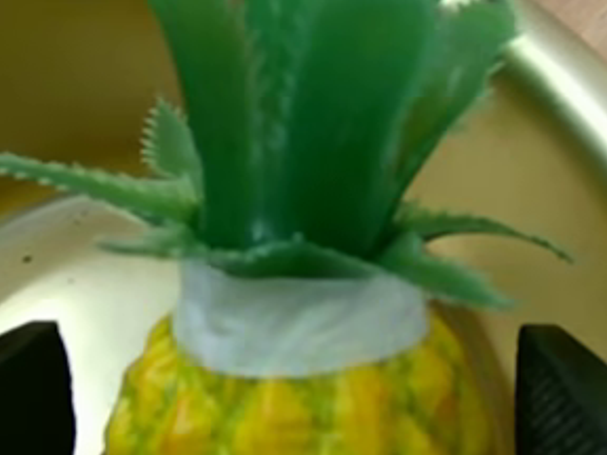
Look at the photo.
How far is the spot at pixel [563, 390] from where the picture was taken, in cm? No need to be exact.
9 cm
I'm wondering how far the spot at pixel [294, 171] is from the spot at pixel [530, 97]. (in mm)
44 mm
